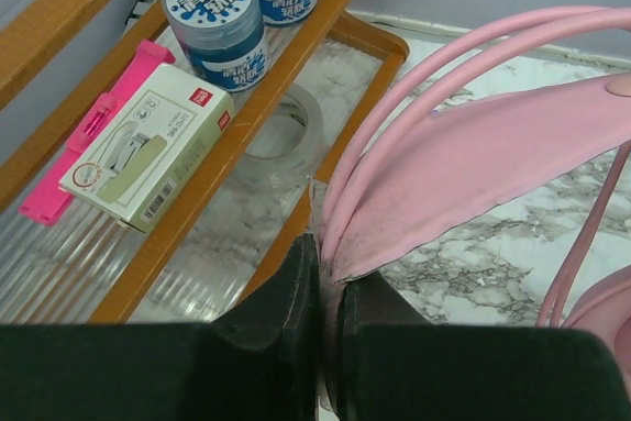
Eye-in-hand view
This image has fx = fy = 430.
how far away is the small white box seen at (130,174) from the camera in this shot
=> 27.7cm
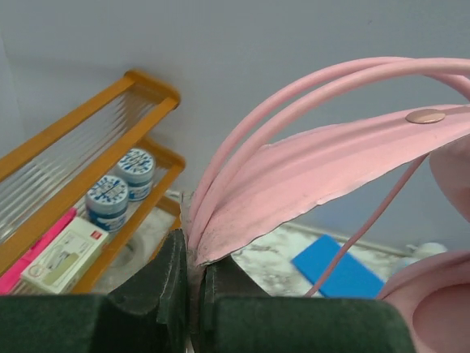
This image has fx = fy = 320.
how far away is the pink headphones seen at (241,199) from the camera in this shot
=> 11.1cm
